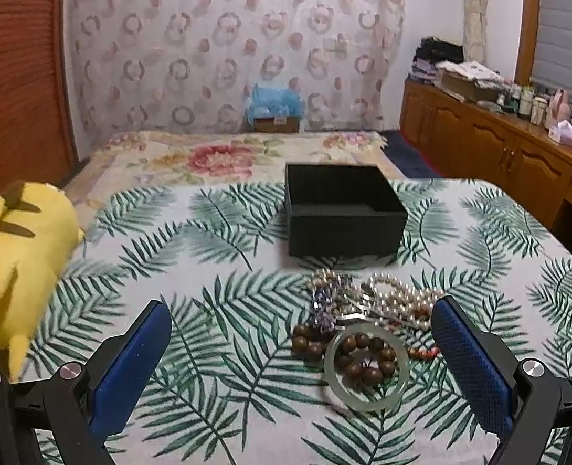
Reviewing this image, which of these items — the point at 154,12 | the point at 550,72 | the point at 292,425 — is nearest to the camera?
the point at 292,425

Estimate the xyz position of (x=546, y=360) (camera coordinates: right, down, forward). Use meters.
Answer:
(0.252, 0.132, 0.221)

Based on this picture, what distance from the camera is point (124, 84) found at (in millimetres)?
1819

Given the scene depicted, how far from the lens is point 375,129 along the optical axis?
2.26 m

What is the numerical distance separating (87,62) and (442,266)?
234.4 centimetres

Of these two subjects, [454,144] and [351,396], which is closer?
[351,396]

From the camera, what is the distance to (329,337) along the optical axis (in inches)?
10.15

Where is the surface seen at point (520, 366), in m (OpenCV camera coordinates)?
(0.059, 0.036, 0.062)

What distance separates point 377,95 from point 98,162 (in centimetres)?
188.9

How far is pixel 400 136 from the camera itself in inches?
60.32

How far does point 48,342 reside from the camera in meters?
0.23

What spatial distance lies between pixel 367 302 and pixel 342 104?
6.978ft

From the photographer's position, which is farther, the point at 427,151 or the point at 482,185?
the point at 427,151

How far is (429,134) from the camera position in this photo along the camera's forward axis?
1959 millimetres

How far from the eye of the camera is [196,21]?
5.532ft

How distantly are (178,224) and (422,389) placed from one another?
332 mm

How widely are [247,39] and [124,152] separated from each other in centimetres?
118.9

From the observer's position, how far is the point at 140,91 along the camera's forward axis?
6.143 ft

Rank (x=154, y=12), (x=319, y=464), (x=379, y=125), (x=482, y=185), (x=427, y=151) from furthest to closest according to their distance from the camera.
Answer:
(x=379, y=125)
(x=427, y=151)
(x=154, y=12)
(x=482, y=185)
(x=319, y=464)

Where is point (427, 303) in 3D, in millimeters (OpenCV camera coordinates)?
(134, 69, 283)

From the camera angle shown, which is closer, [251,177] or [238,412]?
[238,412]

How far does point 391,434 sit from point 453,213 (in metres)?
0.35

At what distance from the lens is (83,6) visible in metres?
1.42
